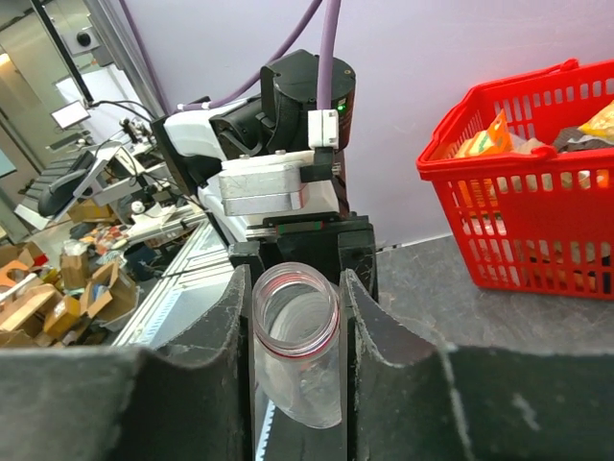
For this image, determine the depth of pixel (317, 96). Give it in centimetres. Digits only.
22.9
For this image, determine the depth of pixel (378, 115). Give it in centimetres. Digits only.
72.0
For this image, determine the depth of pixel (40, 77). Give it in centimetres. Digits only.
419.4
